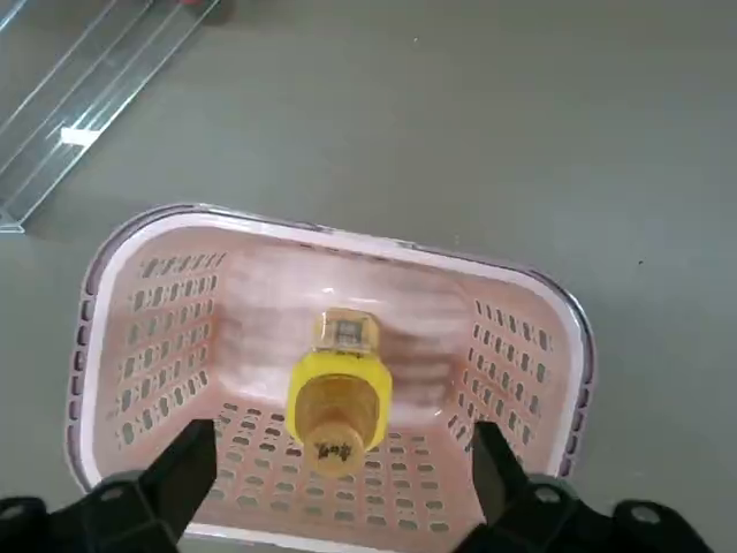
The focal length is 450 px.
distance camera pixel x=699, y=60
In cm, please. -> 41.7 cm
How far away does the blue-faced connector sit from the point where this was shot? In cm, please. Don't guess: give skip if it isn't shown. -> skip
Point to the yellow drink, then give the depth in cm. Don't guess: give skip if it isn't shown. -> x=340, y=398, 23.7 cm
